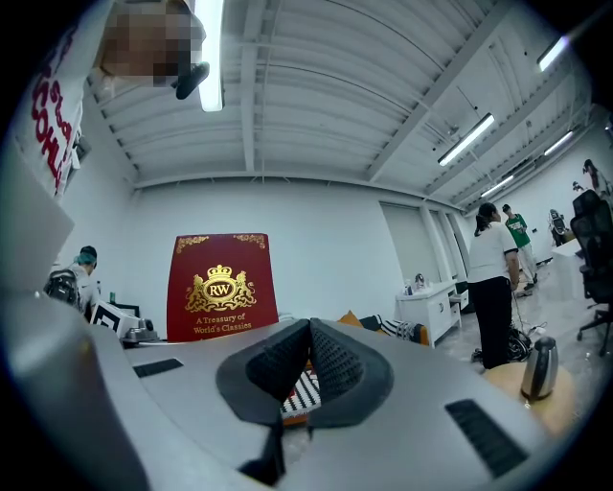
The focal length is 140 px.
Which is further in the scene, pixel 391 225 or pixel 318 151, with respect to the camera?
pixel 391 225

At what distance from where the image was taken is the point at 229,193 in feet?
6.018

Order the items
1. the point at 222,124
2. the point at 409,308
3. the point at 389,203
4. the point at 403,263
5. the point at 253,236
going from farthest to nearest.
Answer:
the point at 389,203, the point at 403,263, the point at 409,308, the point at 222,124, the point at 253,236

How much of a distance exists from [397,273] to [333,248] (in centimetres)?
114.4

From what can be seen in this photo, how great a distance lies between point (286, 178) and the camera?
2.099 meters

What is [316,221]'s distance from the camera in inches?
79.37

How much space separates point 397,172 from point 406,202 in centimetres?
85.5

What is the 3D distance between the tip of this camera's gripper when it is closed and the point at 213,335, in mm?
164

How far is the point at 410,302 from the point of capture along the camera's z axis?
1.690 meters

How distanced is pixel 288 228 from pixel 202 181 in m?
1.530

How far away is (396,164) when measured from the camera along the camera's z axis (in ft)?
7.134

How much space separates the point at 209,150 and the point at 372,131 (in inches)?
86.98

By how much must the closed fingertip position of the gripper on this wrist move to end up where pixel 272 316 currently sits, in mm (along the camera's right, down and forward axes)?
(-50, 54, 104)

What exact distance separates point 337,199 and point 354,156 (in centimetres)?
75.0

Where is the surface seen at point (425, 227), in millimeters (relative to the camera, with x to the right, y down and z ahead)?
(2919, -508, 3033)

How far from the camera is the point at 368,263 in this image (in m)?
2.000

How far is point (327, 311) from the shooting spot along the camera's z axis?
1635 mm

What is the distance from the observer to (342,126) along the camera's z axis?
4.951 ft

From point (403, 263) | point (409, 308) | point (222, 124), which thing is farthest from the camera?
point (403, 263)

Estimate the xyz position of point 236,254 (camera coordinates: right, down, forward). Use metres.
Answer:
(-0.124, 0.011, 0.231)

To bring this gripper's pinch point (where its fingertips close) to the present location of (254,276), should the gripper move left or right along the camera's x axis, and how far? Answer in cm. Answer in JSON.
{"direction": "left", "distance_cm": 8.2}

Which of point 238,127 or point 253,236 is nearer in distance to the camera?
point 253,236

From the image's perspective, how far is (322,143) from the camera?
5.738 ft

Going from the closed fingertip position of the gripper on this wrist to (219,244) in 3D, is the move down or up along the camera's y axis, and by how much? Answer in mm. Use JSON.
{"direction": "up", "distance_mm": 60}

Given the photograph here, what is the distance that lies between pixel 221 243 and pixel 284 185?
2102mm

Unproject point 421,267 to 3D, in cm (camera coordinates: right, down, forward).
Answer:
(235.0, 39.5, 255.8)

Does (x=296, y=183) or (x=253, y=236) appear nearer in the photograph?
(x=253, y=236)
